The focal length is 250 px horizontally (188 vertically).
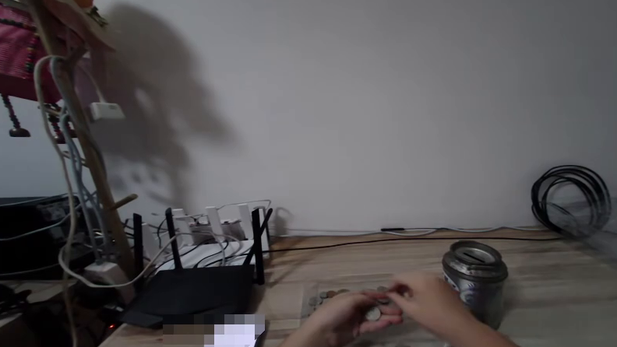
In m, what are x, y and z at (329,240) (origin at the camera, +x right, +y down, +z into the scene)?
(0.067, 0.267, 0.730)

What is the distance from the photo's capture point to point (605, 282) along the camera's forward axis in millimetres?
428

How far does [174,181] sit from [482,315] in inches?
32.69

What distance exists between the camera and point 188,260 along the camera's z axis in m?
0.621

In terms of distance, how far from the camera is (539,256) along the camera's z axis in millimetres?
568

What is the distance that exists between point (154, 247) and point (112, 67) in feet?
1.883

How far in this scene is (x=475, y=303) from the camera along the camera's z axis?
1.147ft

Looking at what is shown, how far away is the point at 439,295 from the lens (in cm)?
27.8

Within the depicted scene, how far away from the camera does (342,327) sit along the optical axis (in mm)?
320

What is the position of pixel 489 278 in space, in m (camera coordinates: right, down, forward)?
(0.272, 0.210, 0.338)

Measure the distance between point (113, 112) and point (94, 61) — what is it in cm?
19.5

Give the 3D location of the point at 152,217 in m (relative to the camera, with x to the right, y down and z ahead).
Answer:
(-0.474, 0.180, 0.822)

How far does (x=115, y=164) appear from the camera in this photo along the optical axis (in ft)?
2.520

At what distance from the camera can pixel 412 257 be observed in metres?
0.573

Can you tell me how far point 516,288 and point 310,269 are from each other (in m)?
0.430

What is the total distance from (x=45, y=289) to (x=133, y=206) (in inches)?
11.71

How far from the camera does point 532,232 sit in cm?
66.6

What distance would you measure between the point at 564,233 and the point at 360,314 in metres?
0.729
